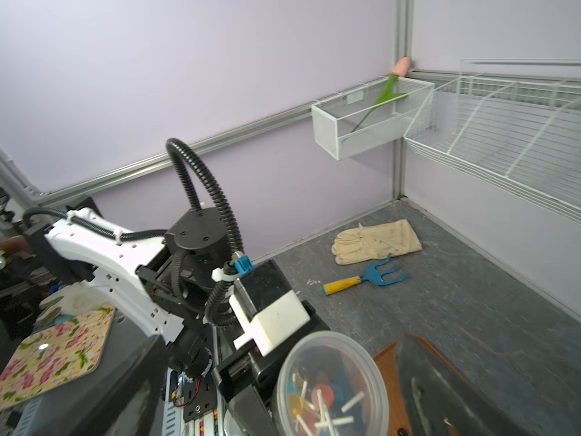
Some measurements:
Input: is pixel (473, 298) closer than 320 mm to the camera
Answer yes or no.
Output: no
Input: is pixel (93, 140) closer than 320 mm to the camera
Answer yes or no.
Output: no
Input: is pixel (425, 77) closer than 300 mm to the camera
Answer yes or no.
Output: no
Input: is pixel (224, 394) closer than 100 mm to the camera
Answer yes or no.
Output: no
